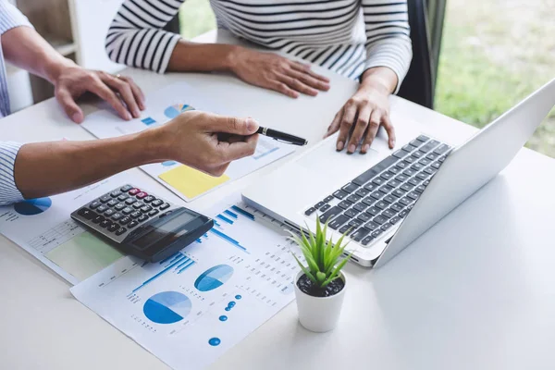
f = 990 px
the small white pot depth estimate: 3.4 ft
the small white pot width estimate: 0.2 ft
the black pen distance to camera: 4.0 ft
